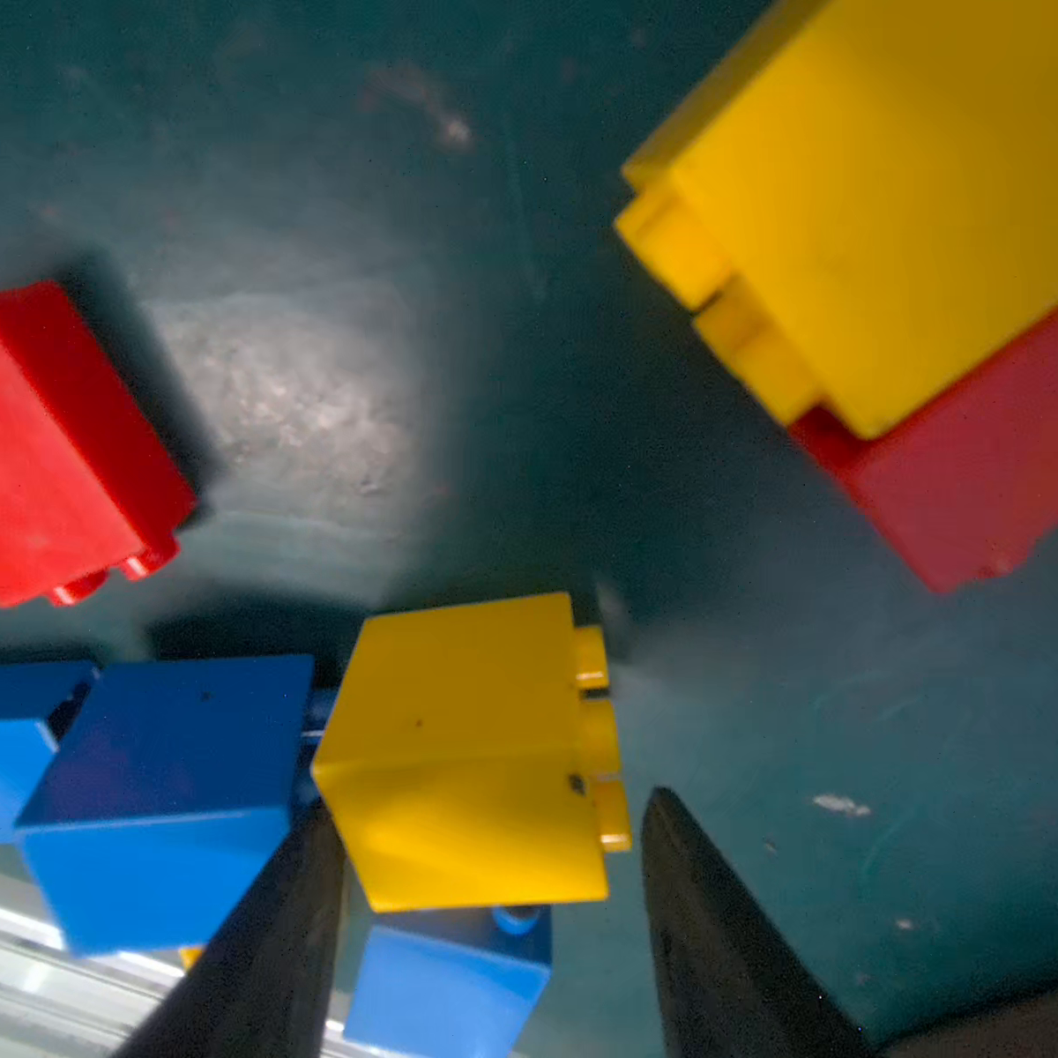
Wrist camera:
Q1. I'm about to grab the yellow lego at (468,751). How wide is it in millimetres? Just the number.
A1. 42

